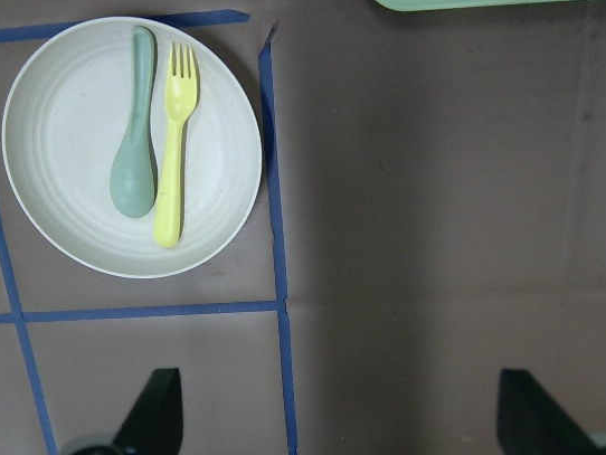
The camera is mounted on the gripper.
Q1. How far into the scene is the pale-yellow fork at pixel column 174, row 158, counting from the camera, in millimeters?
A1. 412 mm

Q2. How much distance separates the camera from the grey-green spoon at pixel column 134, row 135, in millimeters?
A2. 408 mm

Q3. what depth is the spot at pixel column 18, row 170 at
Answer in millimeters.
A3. 413 mm

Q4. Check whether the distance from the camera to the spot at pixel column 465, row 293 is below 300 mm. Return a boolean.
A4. false

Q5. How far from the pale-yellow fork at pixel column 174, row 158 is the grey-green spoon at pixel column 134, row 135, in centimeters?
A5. 3.6 cm

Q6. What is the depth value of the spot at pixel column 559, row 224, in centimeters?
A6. 43.7 cm

